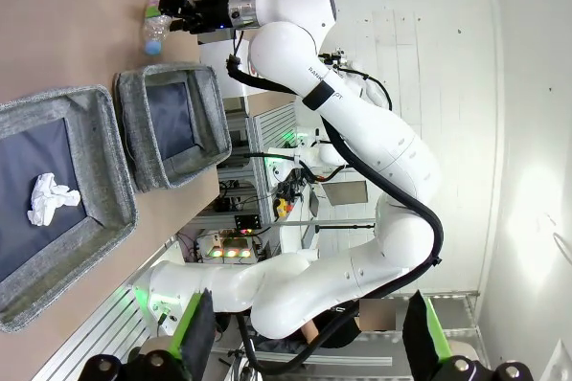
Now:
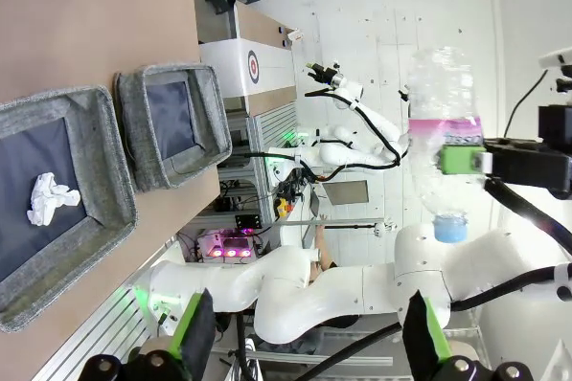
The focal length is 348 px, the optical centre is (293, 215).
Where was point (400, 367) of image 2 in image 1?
[399, 367]
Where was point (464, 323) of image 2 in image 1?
[463, 323]
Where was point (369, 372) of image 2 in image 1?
[368, 372]
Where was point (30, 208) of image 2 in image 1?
[30, 208]
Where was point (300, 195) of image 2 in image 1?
[299, 196]
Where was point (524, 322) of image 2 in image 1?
[523, 322]
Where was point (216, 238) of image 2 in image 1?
[215, 239]
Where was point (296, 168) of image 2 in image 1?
[295, 168]
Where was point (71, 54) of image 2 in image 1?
[71, 54]
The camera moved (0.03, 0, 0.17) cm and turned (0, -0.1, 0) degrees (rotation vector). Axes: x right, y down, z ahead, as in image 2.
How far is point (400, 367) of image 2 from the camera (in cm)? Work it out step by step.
Match in image 1: (399, 367)
Lens distortion: too large to triangulate
Depth by eye: about 329.6 cm
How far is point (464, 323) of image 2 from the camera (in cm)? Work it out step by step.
Match in image 1: (463, 323)
Lens distortion: too large to triangulate
Depth by eye: about 393.7 cm
